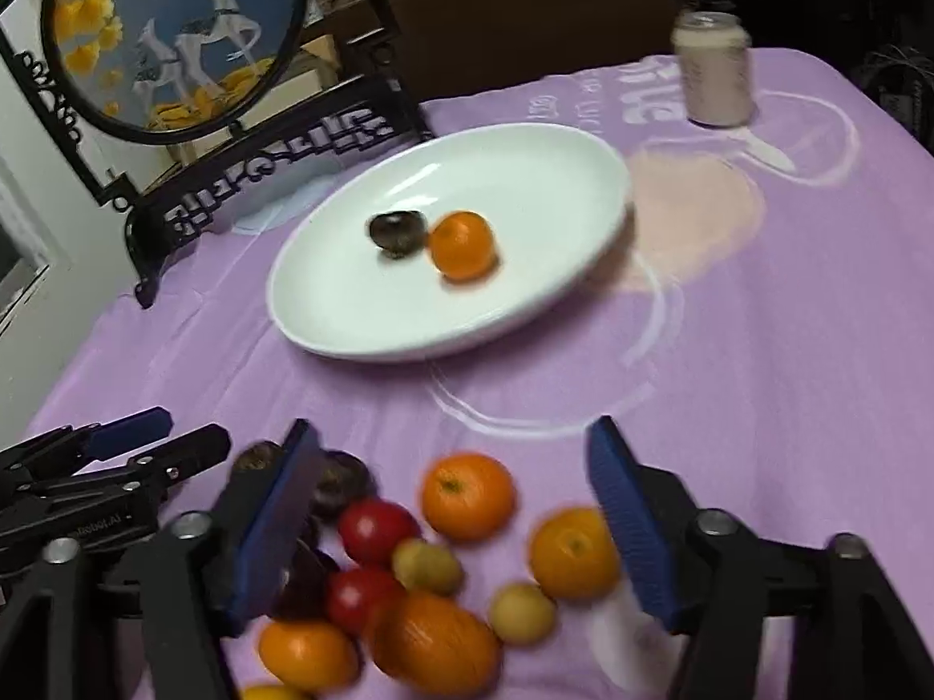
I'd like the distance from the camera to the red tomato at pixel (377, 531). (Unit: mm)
181 millimetres
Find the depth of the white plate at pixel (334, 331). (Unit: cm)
31 centimetres
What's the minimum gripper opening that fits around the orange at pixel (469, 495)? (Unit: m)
0.04 metres
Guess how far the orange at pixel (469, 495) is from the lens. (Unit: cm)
18 centimetres
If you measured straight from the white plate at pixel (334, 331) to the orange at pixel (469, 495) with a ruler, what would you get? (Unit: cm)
17 centimetres
